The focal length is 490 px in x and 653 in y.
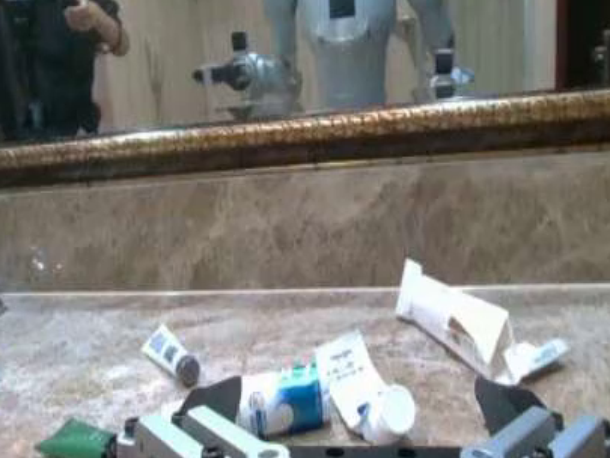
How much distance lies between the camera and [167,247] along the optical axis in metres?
0.724

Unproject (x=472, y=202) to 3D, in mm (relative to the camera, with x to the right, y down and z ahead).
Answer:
(205, -24, 590)

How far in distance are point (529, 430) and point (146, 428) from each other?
0.110 m

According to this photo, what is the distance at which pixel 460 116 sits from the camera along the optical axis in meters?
0.571

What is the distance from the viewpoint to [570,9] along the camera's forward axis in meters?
1.402

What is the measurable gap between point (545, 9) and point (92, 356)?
1690 mm

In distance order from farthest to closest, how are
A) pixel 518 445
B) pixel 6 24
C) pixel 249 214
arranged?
pixel 6 24, pixel 249 214, pixel 518 445

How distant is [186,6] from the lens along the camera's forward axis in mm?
2822

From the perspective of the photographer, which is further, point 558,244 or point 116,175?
point 116,175

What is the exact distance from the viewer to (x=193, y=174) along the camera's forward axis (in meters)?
0.698

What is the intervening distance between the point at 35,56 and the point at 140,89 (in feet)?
2.527

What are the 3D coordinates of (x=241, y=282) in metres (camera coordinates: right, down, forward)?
(-0.088, 0.056, 0.697)

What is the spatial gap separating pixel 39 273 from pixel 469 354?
0.671 meters

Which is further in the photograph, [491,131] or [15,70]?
[15,70]

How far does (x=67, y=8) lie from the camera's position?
163.8cm

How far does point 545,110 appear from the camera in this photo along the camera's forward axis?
0.543 meters

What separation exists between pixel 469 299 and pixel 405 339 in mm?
80

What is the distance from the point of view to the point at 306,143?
637mm

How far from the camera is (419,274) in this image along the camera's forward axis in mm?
540

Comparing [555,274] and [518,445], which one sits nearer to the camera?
[518,445]

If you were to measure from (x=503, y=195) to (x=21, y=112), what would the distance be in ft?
5.174

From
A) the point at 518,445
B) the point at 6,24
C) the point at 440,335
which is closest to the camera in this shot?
the point at 518,445

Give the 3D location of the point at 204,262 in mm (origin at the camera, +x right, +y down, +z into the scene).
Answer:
(-143, 36, 710)
